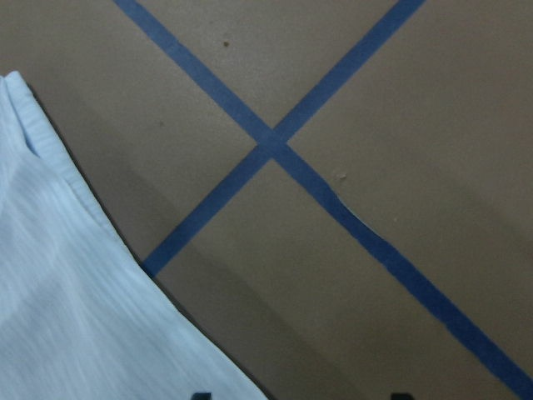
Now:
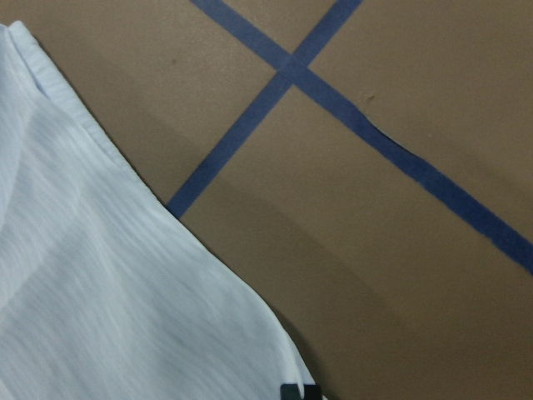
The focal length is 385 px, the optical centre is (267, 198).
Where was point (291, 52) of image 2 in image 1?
[271, 128]
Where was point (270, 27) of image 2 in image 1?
[254, 101]
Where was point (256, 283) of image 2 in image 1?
[222, 348]
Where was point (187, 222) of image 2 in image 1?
[161, 282]
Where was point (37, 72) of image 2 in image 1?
[27, 125]
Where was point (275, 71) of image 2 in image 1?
[256, 143]
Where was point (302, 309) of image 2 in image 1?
[264, 378]
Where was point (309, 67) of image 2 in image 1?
[288, 143]
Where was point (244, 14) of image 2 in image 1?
[231, 86]
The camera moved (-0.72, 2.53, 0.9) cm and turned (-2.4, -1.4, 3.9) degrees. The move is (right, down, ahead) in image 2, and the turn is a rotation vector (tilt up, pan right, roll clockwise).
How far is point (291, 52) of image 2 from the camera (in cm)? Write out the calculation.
In image 1: (271, 128)
Lens distortion: small
With the camera's turn undone = (271, 128) rotated by (2.4, 1.4, -3.9) degrees = (275, 111)
Disparity in y = 111 - 52 = 59 px
Pixels from centre = 111 - 198 = -87 px
Depth = (focal length × move down - pixels from centre × move ahead) / disparity = (385 × 2.53 - (-87) × 0.9) / 59 = (974.05 - (-78.3)) / 59 = 1052.35 / 59 = 17.8 cm
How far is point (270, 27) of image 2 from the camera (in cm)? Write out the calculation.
In image 1: (254, 101)
Lens distortion: small
With the camera's turn undone = (254, 101) rotated by (2.4, 1.4, -3.9) degrees = (256, 85)
Disparity in y = 85 - 27 = 58 px
Pixels from centre = 85 - 198 = -113 px
Depth = (focal length × move down - pixels from centre × move ahead) / disparity = (385 × 2.53 - (-113) × 0.9) / 58 = (974.05 - (-101.7)) / 58 = 1075.75 / 58 = 18.5 cm
